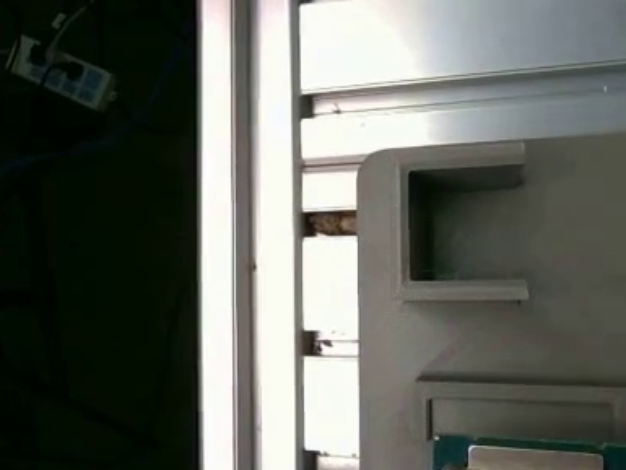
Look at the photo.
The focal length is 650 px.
Prompt: How far into the scene is the spot at (215, 30), counting from the camera? Measure in cm. Tell me briefly.
Response: Around 19.4 centimeters.

Prompt: At what distance from the camera does the spot at (623, 389) appear? Measure in cm. Tell me briefly.
Response: Maybe 15.7 centimeters.

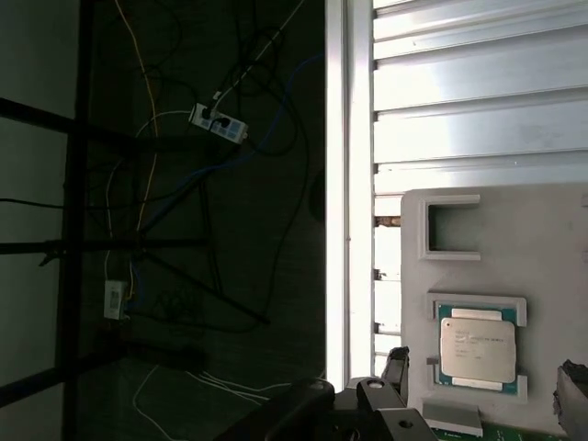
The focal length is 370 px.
Prompt: How far into the scene is the cpu seen at (477, 344), counting from the camera? Measure in cm. Tell me briefly.
Response: Around 21.1 centimeters.

Prompt: At what distance from the camera does the spot at (262, 418) appear? Measure in cm. Tell me briefly.
Response: Maybe 8.7 centimeters.

